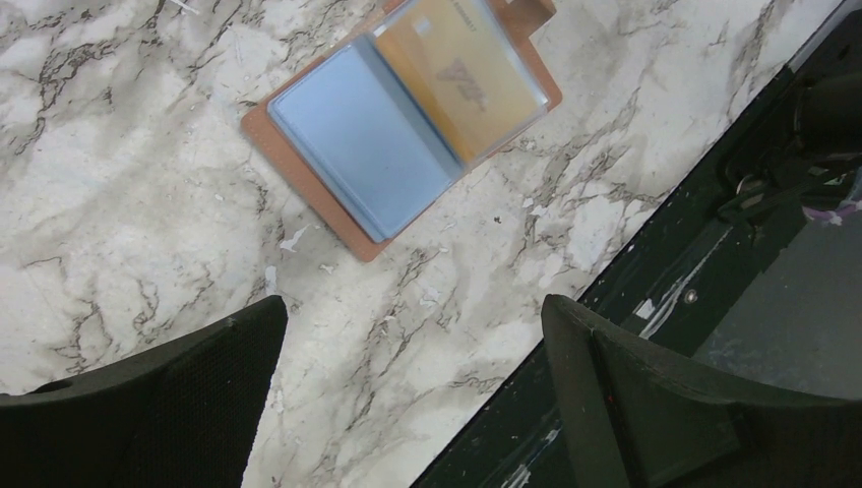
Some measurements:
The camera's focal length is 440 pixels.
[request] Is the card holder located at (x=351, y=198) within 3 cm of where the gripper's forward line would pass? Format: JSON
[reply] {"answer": false}
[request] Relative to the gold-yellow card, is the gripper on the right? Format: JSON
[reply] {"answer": false}
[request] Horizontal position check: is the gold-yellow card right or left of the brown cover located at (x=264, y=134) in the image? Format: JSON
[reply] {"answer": "right"}
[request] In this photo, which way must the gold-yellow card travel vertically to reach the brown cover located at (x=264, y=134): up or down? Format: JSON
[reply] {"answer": "down"}
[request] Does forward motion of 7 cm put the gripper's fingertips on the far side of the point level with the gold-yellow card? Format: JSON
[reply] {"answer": false}
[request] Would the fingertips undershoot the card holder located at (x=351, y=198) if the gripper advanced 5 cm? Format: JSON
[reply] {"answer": true}
